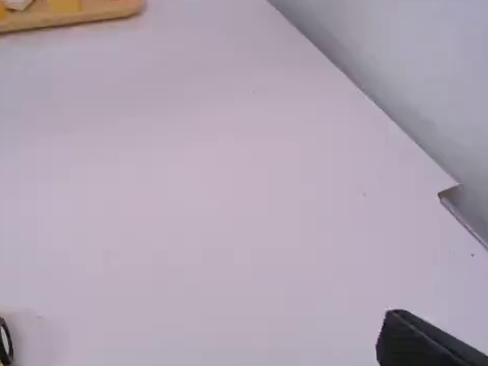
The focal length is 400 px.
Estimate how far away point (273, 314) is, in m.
0.26
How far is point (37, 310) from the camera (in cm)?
24.6
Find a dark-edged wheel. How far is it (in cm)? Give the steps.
Location: (3, 337)
Edges: (0, 317), (7, 365)
Apparent span = √((7 − 0)² + (365 − 317)²) = 49 px
Real span ≈ 2.6 cm
Distance from the camera = focal length × real span ÷ apparent span = 400 × 2.6 ÷ 49 = 21.2 cm
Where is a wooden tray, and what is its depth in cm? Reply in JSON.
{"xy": [97, 7], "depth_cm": 46.7}
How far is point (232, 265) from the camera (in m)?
0.28
